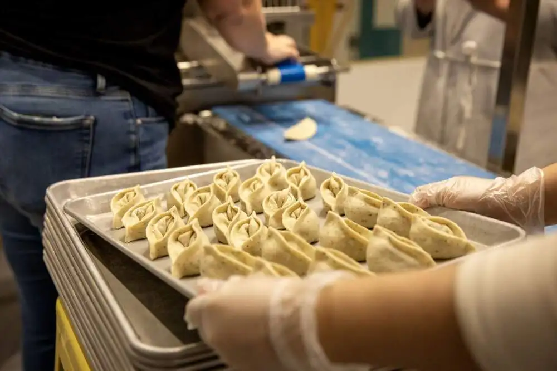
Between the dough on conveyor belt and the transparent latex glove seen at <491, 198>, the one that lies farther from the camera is the dough on conveyor belt.
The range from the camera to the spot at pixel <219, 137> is one hundred eighty-four centimetres.
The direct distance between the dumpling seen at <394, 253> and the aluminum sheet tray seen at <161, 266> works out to twenty-nine centimetres.
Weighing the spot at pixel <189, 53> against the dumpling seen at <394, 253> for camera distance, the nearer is the dumpling seen at <394, 253>.
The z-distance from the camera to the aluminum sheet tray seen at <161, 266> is one hundred eight centimetres.
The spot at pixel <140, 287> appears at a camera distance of one hundred six centimetres.
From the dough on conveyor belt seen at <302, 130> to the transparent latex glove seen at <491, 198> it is sixty-eight centimetres.
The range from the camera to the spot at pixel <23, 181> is one hundred thirty-six centimetres.
